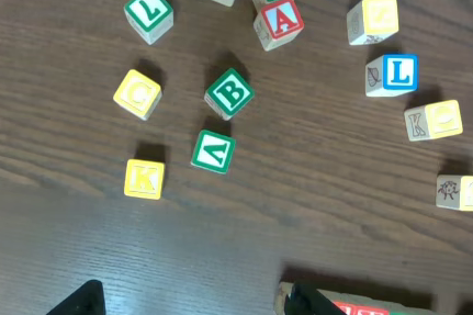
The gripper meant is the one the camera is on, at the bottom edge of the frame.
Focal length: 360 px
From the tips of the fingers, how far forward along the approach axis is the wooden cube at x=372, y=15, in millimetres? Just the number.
257
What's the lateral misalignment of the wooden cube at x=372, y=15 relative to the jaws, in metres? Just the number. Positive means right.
0.151
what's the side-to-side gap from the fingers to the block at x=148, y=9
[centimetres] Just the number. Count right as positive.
-3.6
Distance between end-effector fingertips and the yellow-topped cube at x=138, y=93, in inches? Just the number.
8.9
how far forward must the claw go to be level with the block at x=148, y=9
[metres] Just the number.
0.251
